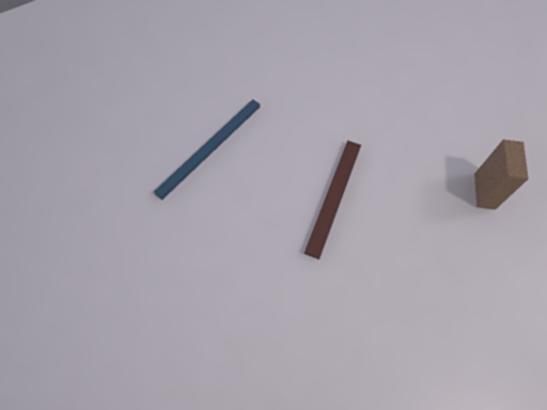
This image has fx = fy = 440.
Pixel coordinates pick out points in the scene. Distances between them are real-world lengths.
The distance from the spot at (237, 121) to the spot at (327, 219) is 4.8 inches.
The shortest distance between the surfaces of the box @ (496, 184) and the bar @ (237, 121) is 7.8 inches.
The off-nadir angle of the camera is 26 deg.
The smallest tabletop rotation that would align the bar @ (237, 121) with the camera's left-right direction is 51 deg.
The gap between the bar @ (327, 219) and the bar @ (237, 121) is 3.4 inches.
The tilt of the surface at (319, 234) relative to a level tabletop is 0 deg.
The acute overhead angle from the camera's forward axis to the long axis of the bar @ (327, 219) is 20 deg.
